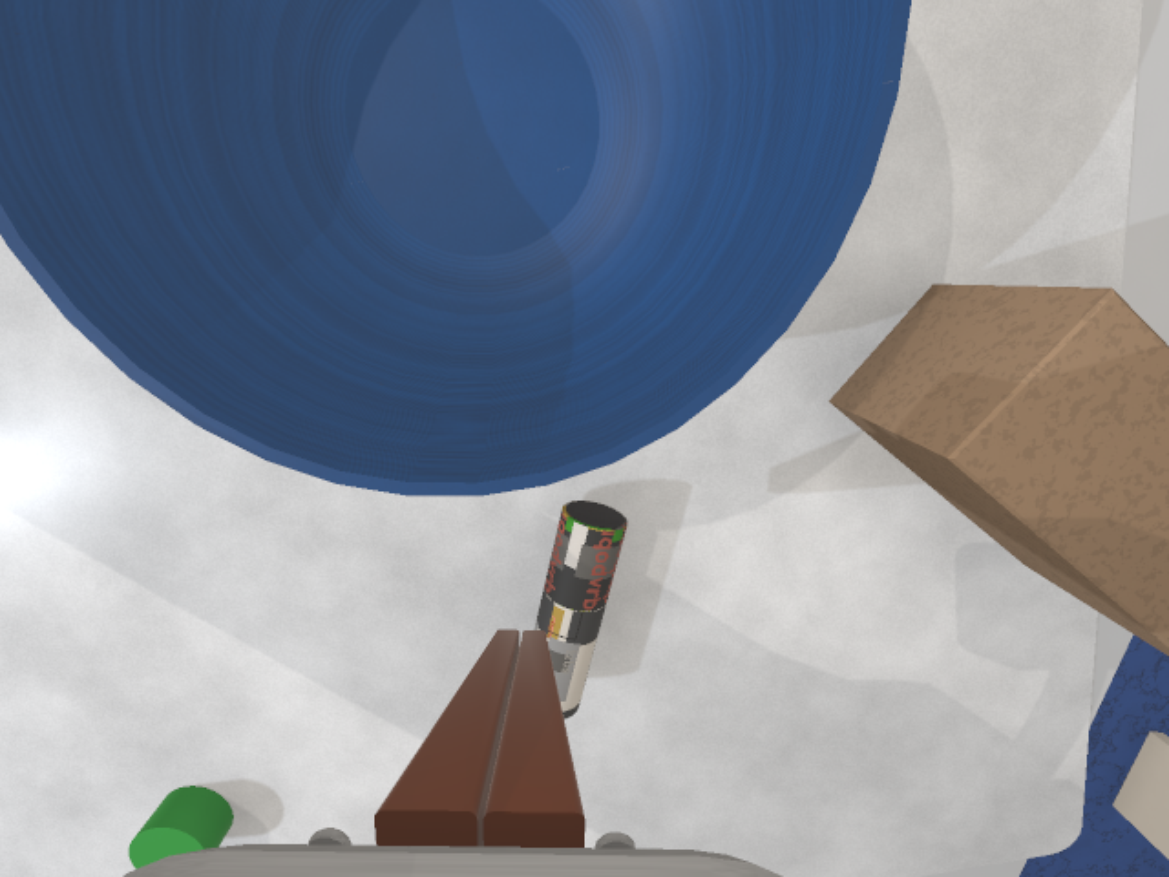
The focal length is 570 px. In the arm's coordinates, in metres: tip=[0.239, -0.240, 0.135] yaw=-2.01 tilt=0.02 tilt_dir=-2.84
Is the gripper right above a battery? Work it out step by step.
Battery: at (578, 592)
Going straight down, the gripper lands at: (534, 537)
Gap right in the picture ≈ 0.014 m
Gap up in the picture ≈ -0.009 m
Picture right, in the arm's axes = (cos(yaw), sin(yaw)) = (cos(-2.01), sin(-2.01)) = (-0.425, -0.905)
Picture up, in the arm's axes = (-sin(yaw), cos(yaw)) = (0.905, -0.425)
Move = gap right × picture right + gap up × picture up = 0.014 × (-0.425, -0.905) + (-0.009) × (0.905, -0.425) = (-0.014, -0.009) m
New position = tip + move = (0.239, -0.240) + (-0.014, -0.009) = (0.225, -0.249) m
Distance to move = √((-0.014)² + (-0.009)²) = 0.017 m
Lined up (within 0.02 m)? 0.017 < 0.02, so yes
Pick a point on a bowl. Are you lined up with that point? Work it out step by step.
Bowl: at (439, 212)
Going straight down, the gripper lands at: (534, 537)
Gap right in the picture ≈ -0.028 m
Gap up in the picture ≈ 0.100 m
Picture right, in the arm's axes = (cos(yaw), sin(yaw)) = (cos(-2.01), sin(-2.01)) = (-0.425, -0.905)
Picture up, in the arm's axes = (-sin(yaw), cos(yaw)) = (0.905, -0.425)
Move = gap right × picture right + gap up × picture up = -0.028 × (-0.425, -0.905) + 0.100 × (0.905, -0.425) = (0.102, -0.017) m
New position = tip + move = (0.239, -0.240) + (0.102, -0.017) = (0.341, -0.257) m
Distance to move = √(0.102² + (-0.017)²) = 0.103 m
Lined up (within 0.02 m)? 0.103 ≥ 0.02, so no
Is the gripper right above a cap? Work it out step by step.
Cap: at (181, 824)
Going straight down, the gripper lands at: (534, 537)
Gap right in the picture ≈ -0.122 m
Gap up in the picture ≈ -0.107 m
Picture right, in the arm's axes = (cos(yaw), sin(yaw)) = (cos(-2.01), sin(-2.01)) = (-0.425, -0.905)
Picture up, in the arm's axes = (-sin(yaw), cos(yaw)) = (0.905, -0.425)
Move = gap right × picture right + gap up × picture up = -0.122 × (-0.425, -0.905) + (-0.107) × (0.905, -0.425) = (-0.045, 0.156) m
New position = tip + move = (0.239, -0.240) + (-0.045, 0.156) = (0.194, -0.084) m
Distance to move = √((-0.045)² + 0.156²) = 0.162 m
Lined up (within 0.02 m)? 0.162 ≥ 0.02, so no
